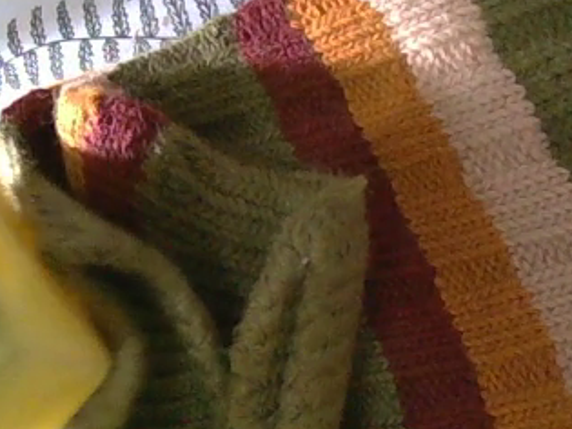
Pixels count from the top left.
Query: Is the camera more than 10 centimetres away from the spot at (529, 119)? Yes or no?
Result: No.
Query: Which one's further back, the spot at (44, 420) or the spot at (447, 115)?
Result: The spot at (447, 115) is the more distant one.
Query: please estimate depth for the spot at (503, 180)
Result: About 8.4 centimetres from the camera.
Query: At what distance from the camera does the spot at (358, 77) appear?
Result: It's roughly 8.9 centimetres from the lens.
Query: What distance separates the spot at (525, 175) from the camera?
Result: Somewhere near 8.3 centimetres.
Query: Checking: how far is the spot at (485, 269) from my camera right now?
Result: About 8.4 centimetres.
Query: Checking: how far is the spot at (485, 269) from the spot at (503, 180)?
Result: Looks like 1.1 centimetres.
